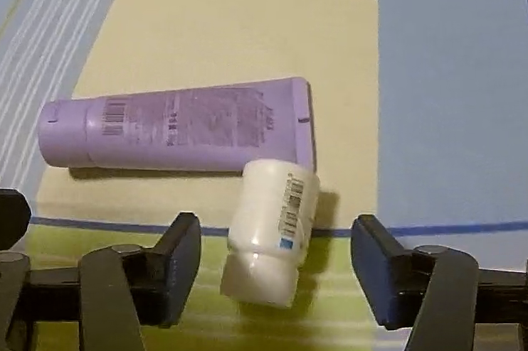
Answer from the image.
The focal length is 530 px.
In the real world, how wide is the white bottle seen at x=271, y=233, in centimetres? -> About 2.6 centimetres
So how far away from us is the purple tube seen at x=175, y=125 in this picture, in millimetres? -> About 203 millimetres
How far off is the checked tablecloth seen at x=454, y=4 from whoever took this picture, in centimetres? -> About 24.0 centimetres
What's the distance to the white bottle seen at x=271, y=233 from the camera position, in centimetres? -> About 16.7 centimetres
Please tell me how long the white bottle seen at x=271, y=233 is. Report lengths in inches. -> About 1.9 inches
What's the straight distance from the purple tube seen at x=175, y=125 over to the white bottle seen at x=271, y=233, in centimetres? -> About 6.2 centimetres
